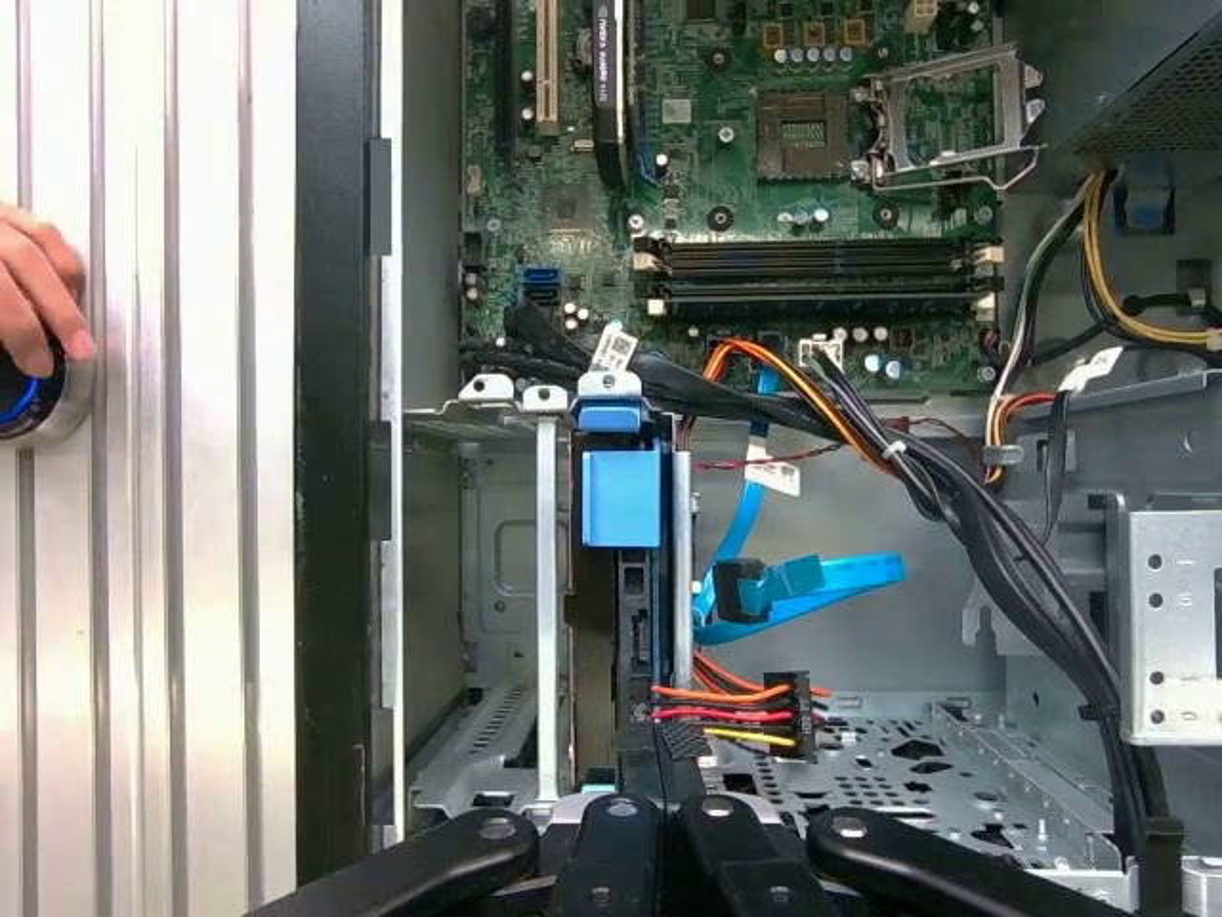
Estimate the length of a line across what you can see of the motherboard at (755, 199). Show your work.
Physical size ~ 24.3 cm
Endpoints: (464, 199), (997, 199)
Size in the image = 997 - 464 = 533 px
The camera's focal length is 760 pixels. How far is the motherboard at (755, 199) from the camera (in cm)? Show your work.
Depth = focal length * physical size / size in the image = 760 * 24.3 / 533 = 34.6 cm
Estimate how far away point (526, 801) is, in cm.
21.8
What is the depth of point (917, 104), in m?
0.339
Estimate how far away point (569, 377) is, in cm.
29.1
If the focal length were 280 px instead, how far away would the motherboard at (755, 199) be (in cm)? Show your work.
Depth = focal length * physical size / size in the image = 280 * 24.3 / 533 = 12.8 cm
